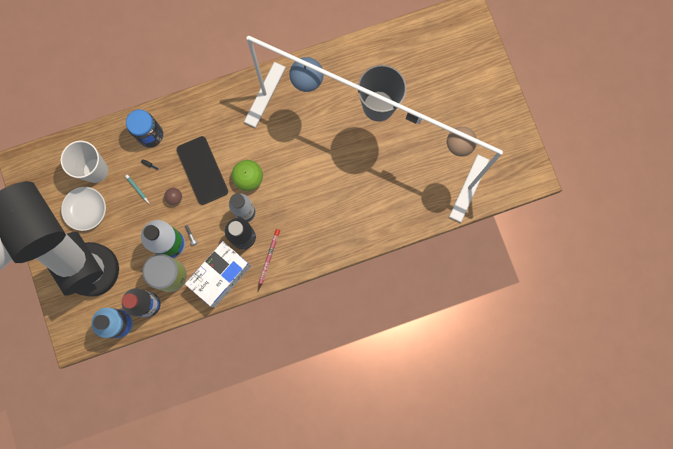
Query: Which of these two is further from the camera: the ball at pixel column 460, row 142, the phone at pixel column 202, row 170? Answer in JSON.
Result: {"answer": "phone"}
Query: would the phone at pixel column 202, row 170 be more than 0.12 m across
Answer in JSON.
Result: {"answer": false}
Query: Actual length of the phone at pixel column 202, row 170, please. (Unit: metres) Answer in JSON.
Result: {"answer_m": 0.15}
